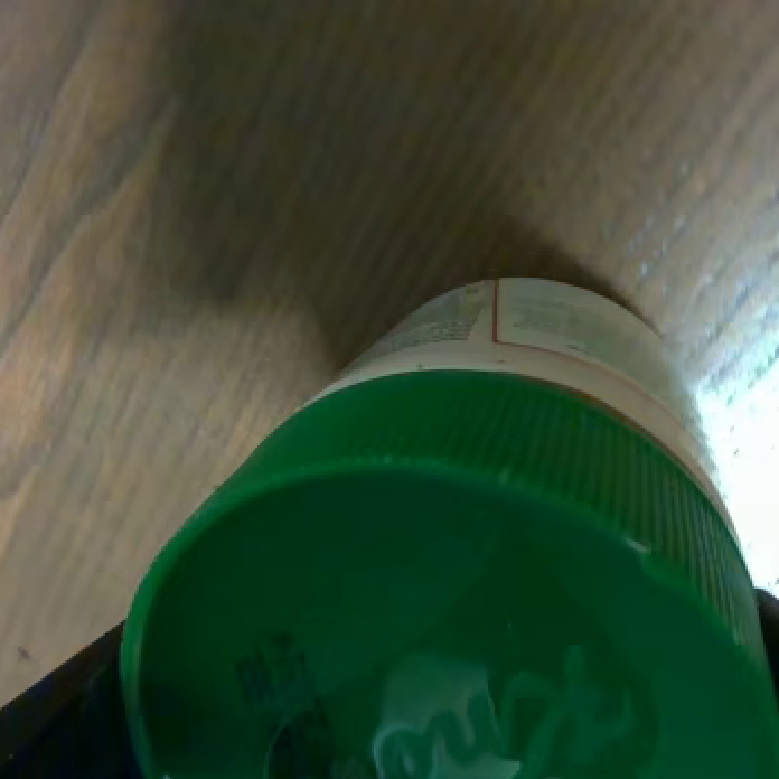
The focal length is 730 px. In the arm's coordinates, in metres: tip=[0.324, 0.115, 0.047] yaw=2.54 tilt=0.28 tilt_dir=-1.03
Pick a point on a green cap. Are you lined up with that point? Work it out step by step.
Green cap: at (439, 625)
Spot straight below the gripper: (517, 482)
Gap right in the picture ≈ 0.007 m (as if seen from straight overhead; perspective puts the point's pixel left of the landing spot)
Gap up in the picture ≈ 0.024 m (as if seen from straight overhead; perspective puts the point's pixel below the landing spot)
Picture right, in the arm's axes = (cos(yaw), sin(yaw)) = (cos(2.54), sin(2.54)) = (-0.824, 0.566)
Picture up, in the arm's axes = (-sin(yaw), cos(yaw)) = (-0.566, -0.824)
Move = gap right × picture right + gap up × picture up = 0.007 × (-0.824, 0.566) + 0.024 × (-0.566, -0.824) = (-0.019, -0.016) m
Target = tip + move = (0.324, 0.115) + (-0.019, -0.016) = (0.305, 0.099) m
Distance to move = √((-0.019)² + (-0.016)²) = 0.025 m
Lined up (within 0.02 m)? 0.025 ≥ 0.02, so no
